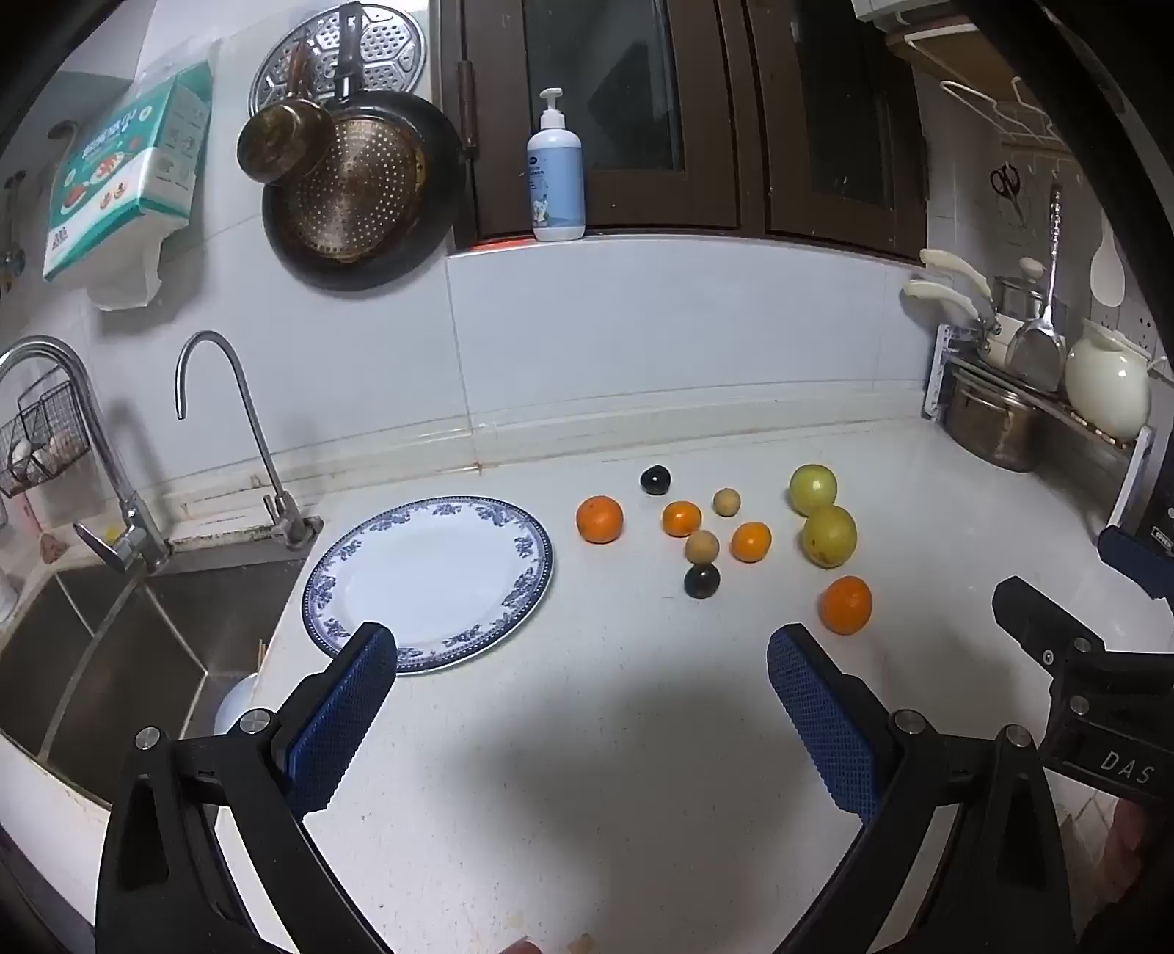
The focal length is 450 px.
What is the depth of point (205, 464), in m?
0.464
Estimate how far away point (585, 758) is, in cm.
22.1
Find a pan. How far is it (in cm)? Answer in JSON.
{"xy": [365, 216], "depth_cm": 33.3}
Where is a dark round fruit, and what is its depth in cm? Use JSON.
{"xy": [703, 577], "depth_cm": 31.6}
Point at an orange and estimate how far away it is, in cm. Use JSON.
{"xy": [596, 518], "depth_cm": 37.3}
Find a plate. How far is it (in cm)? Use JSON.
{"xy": [450, 571], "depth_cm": 36.2}
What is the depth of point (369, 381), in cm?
46.2
